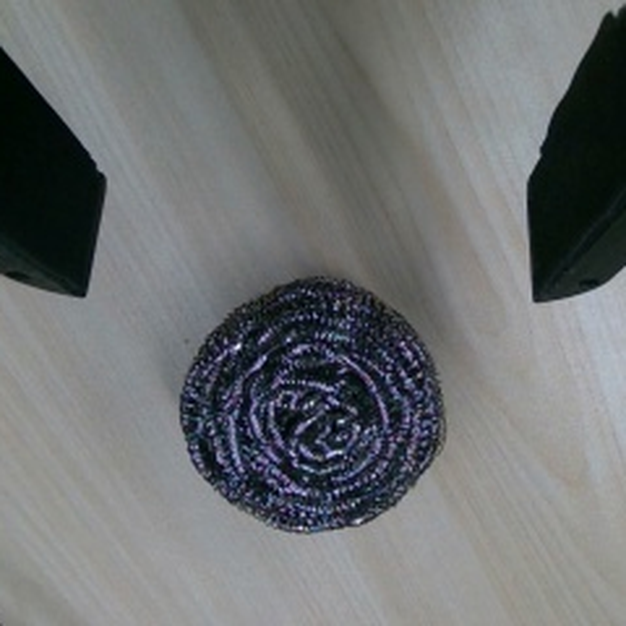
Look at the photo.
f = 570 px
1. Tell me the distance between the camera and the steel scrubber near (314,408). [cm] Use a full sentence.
The picture puts the steel scrubber near (314,408) at a depth of 12.1 centimetres.
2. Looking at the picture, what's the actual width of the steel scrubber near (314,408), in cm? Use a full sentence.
The physical width of the steel scrubber near (314,408) comes out to 5.8 centimetres.
